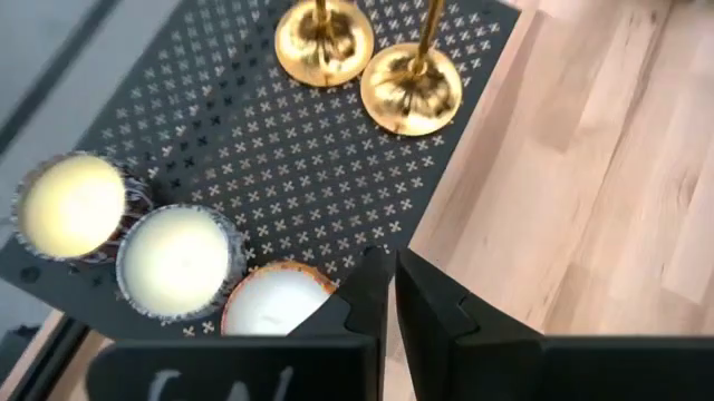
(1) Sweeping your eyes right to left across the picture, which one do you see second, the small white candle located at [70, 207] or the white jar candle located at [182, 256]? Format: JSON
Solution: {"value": "the small white candle"}
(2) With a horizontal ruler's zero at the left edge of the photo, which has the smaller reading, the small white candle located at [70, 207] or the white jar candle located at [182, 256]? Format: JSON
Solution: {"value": "the small white candle"}
